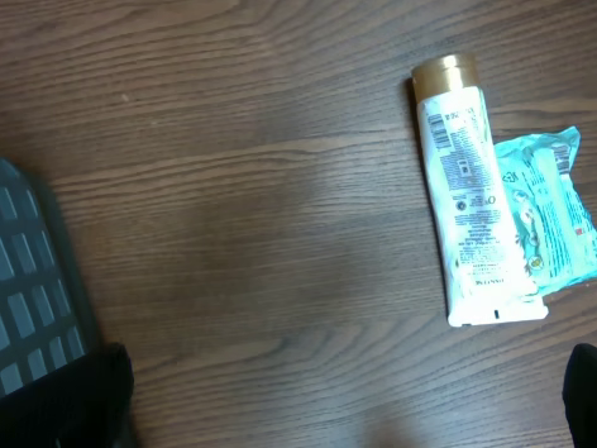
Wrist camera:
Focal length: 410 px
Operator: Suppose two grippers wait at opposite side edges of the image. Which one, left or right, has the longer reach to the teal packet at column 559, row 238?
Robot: Left
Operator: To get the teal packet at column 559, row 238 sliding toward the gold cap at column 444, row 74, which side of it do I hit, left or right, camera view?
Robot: Right
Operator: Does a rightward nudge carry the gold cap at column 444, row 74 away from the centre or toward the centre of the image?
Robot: Away from the centre
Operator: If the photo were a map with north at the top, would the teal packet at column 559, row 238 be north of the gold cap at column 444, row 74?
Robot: No
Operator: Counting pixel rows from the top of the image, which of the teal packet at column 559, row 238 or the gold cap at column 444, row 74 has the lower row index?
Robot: The gold cap
